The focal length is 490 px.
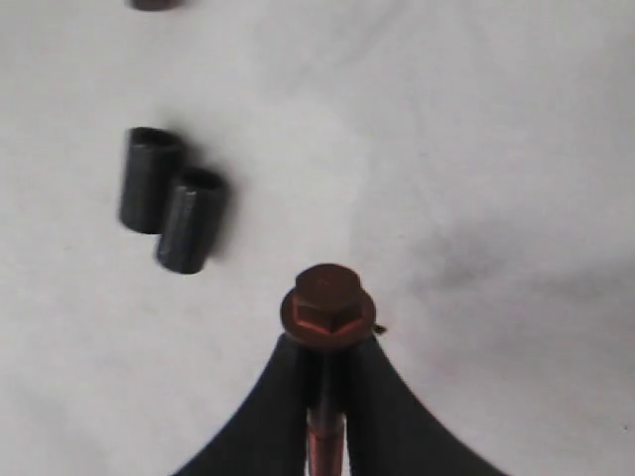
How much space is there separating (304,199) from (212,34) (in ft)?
0.184

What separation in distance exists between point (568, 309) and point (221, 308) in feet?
0.369

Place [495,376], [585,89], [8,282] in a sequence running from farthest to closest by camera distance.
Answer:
[8,282]
[495,376]
[585,89]

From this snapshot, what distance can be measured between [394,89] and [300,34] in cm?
3.1

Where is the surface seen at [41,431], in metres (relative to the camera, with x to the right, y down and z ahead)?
(-0.149, 0.114, 0.260)

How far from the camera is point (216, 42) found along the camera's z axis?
0.145m

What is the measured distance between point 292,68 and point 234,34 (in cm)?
2.1

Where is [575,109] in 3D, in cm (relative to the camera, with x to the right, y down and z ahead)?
(5.6, -2.4, 10.9)

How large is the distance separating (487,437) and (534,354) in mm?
32

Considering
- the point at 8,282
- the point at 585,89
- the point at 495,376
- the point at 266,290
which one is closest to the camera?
the point at 585,89

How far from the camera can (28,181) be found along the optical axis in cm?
20.7

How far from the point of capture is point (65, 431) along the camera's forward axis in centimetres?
24.8

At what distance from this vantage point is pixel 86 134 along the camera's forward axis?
18.2 centimetres

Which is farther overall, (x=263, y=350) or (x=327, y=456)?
(x=263, y=350)

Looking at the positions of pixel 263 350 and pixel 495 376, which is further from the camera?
pixel 263 350

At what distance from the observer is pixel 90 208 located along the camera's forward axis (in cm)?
19.4

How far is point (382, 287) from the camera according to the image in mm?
145

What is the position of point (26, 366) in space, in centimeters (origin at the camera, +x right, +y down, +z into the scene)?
(-15.0, 7.6, 24.9)

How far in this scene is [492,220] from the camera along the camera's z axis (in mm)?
125

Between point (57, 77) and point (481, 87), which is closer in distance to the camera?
point (481, 87)

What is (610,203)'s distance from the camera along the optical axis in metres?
0.112

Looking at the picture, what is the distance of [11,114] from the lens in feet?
0.651
